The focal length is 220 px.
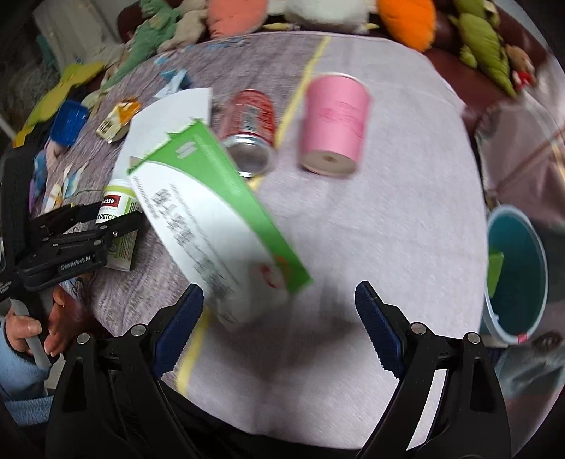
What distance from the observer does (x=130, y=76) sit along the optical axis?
42.8 cm

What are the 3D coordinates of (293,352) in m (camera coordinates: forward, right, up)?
(0.148, 0.011, -0.097)

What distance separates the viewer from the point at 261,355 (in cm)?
15.0

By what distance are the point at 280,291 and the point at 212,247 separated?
5.4 centimetres

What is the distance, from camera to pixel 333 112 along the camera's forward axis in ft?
0.514

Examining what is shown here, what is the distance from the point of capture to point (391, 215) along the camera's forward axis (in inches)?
7.00

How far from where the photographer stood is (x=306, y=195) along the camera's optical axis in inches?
7.77

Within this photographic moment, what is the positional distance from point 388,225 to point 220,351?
180 mm

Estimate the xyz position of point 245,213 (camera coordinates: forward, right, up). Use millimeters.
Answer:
(139, -22, 9)

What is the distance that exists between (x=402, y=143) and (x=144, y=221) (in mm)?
305

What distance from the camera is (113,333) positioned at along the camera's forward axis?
16.1cm

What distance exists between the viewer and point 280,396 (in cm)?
13.4

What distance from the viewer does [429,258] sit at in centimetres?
15.8

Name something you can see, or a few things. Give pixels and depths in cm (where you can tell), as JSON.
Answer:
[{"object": "red can", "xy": [249, 130], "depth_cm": 17.6}, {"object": "teal bin", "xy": [515, 275]}, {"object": "pink cup", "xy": [334, 123], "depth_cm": 15.6}]

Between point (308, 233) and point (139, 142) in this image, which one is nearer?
point (308, 233)

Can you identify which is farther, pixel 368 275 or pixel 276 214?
pixel 276 214

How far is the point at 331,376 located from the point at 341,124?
20.0cm
